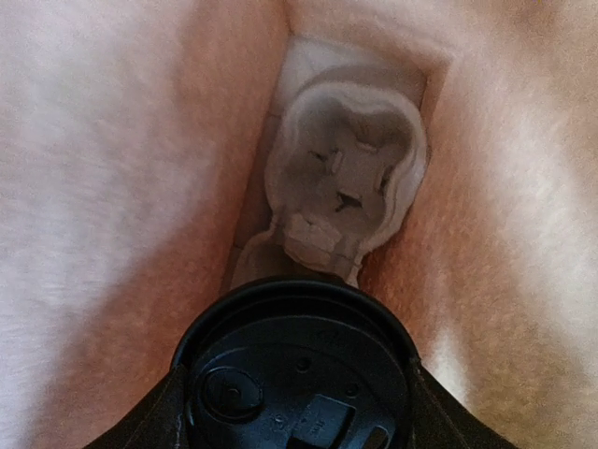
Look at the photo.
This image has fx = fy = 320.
Q: Give me the range from the camera to the spot at (259,351). [centimetres] Answer in a sentence.
A: Along the camera's viewing axis, the spot at (259,351) is 7.8 cm out.
Q: how far away is the spot at (295,412) from the camera in this shot
[centimetres] Answer in a sentence.
A: The scene depth at the spot at (295,412) is 7.4 cm.
Q: Taking depth into account, what's the distance between the spot at (295,412) and the spot at (277,378) in centimetres? Answer in a sentence.
A: The actual distance between the spot at (295,412) and the spot at (277,378) is close to 1.1 cm.
Q: What distance separates the spot at (294,332) from the camera in centimetres? Answer in a sentence.
A: The camera sees the spot at (294,332) at a depth of 7.9 cm.
Q: What depth does the camera see the spot at (389,403) at in centimetres? Answer in a sentence.
A: The distance between the lens and the spot at (389,403) is 7.3 cm.
